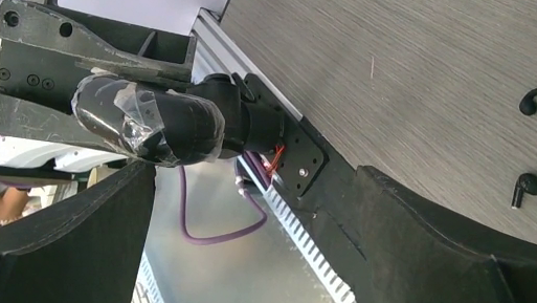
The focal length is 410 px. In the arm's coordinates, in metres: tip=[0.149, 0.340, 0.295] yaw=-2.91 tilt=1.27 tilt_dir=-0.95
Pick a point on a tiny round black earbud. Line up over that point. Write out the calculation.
Tiny round black earbud: pixel (529, 185)
Spot straight below the gripper: (527, 196)
Error right in the image ≈ 0.005 m
Error up in the image ≈ 0.008 m
Image right, in the arm's axes = (cos(yaw), sin(yaw)) = (cos(-2.91), sin(-2.91)) = (-0.973, -0.230)
Image up, in the arm's axes = (-sin(yaw), cos(yaw)) = (0.230, -0.973)
Move = error right × image right + error up × image up = 0.005 × (-0.973, -0.230) + 0.008 × (0.230, -0.973) = (-0.003, -0.009) m
Goal = tip + move = (0.149, 0.340) + (-0.003, -0.009) = (0.146, 0.331) m
Distance to move = √((-0.003)² + (-0.009)²) = 0.009 m
Lined up before moving (within 0.02 m)? 0.009 < 0.02, so yes
